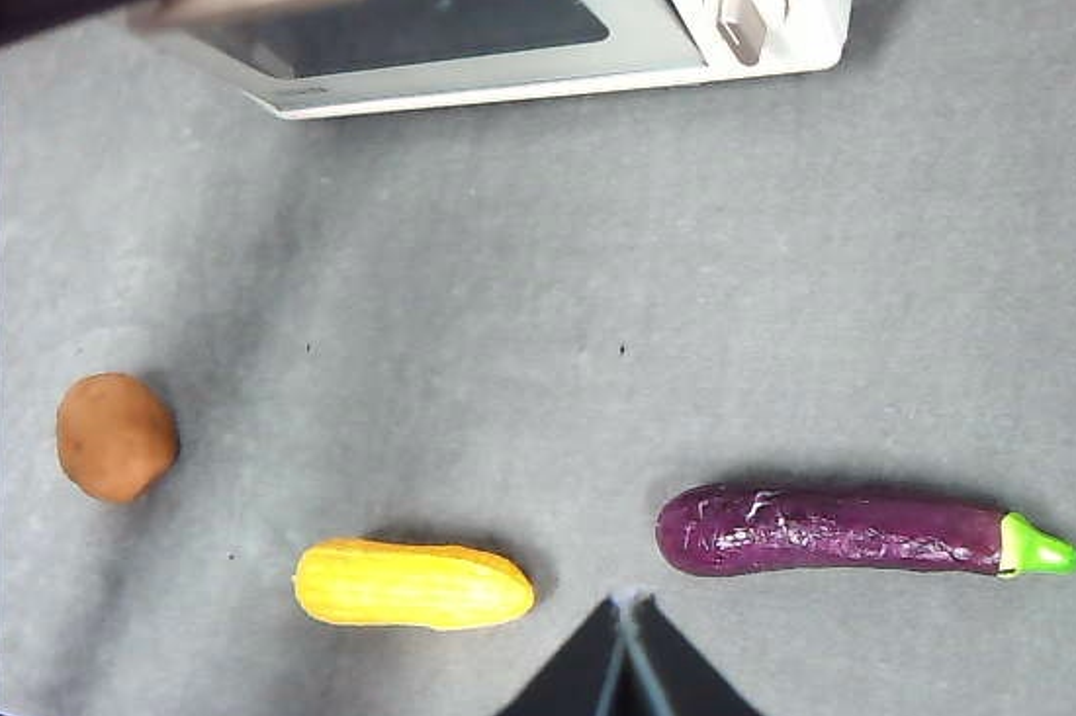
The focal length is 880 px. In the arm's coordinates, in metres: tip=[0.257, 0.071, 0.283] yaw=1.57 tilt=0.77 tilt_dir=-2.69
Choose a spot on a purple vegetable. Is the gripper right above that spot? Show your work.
Purple vegetable: at (717, 529)
Where the gripper would land: (877, 694)
Gap right in the image ~ -0.057 m
Gap up in the image ~ 0.067 m
Image right, in the arm's axes = (cos(yaw), sin(yaw)) = (cos(1.57), sin(1.57)) = (0.001, 1.000)
Image up, in the arm's axes = (-sin(yaw), cos(yaw)) = (-1.000, 0.001)
Move = gap right * image right + gap up * image up = -0.057 * (0.001, 1.000) + 0.067 * (-1.000, 0.001) = (-0.067, -0.057) m
Target = tip + move = (0.257, 0.071) + (-0.067, -0.057) = (0.190, 0.014) m
Length of the move = sqrt((-0.067)**2 + (-0.057)**2) = 0.088 m
Lined up (within 0.02 m)? 0.088 >= 0.02, so no
